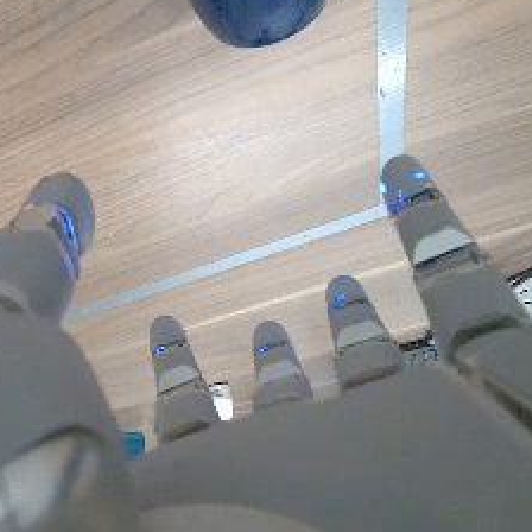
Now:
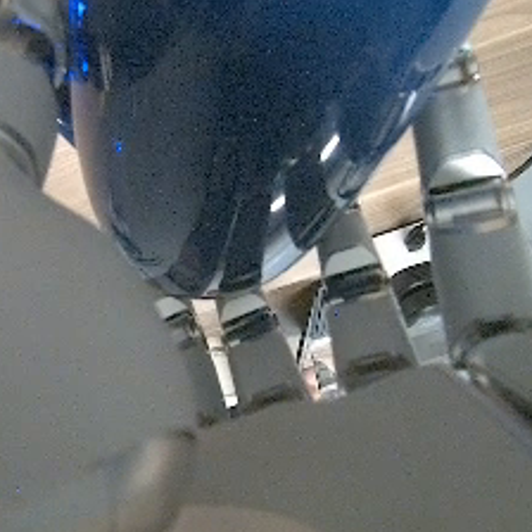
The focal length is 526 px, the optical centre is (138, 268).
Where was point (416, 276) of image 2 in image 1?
hidden
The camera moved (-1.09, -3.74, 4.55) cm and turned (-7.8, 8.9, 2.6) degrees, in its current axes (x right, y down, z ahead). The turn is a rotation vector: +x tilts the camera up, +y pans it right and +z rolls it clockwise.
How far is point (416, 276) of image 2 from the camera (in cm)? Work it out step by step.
Same point in image 1: hidden, so can't triangulate
Depth ≈ 60.9 cm
